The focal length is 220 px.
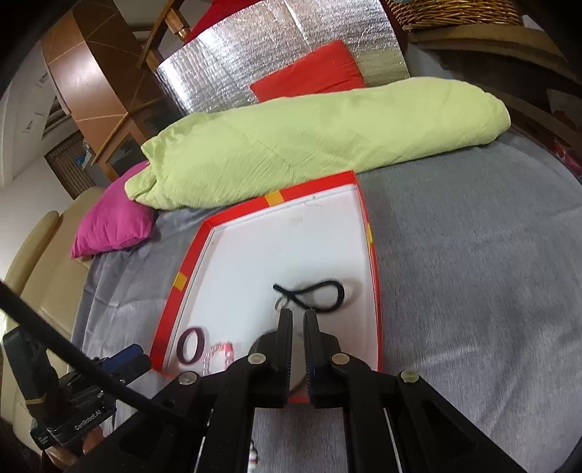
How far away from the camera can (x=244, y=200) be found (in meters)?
0.42

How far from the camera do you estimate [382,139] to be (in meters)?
0.28

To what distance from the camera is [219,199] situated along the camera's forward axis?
16.48 inches

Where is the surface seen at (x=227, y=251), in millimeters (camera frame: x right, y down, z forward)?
(-101, -8, 325)

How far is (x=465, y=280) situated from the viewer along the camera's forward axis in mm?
156

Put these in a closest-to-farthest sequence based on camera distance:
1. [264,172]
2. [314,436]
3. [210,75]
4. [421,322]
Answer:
[314,436] → [421,322] → [264,172] → [210,75]

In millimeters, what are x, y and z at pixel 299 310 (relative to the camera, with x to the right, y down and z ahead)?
(4, 50, 206)

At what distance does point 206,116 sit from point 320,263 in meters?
0.54

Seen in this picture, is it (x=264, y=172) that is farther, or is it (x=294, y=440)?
(x=264, y=172)

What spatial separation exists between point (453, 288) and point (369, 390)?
0.15m

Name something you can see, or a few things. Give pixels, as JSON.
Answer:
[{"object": "box", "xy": [370, 256]}]

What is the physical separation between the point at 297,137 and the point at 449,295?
0.31 meters

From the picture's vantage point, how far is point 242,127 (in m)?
0.34

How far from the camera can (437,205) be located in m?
0.22

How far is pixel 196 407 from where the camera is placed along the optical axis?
0.189ft

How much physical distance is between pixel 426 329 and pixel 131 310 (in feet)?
1.64

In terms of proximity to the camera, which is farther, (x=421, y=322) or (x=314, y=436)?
(x=421, y=322)

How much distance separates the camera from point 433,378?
122mm
